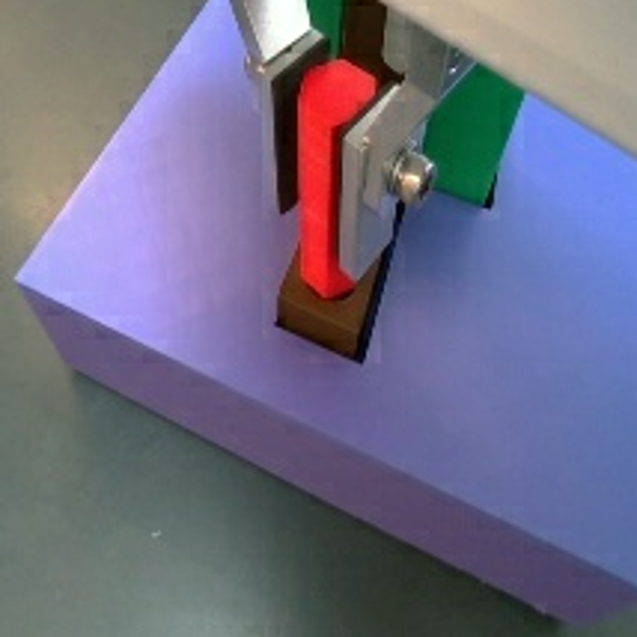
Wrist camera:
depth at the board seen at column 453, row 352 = 168 millimetres
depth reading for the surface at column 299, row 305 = 162 millimetres
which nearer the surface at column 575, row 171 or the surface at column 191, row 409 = The surface at column 191, row 409
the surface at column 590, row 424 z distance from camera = 159 millimetres
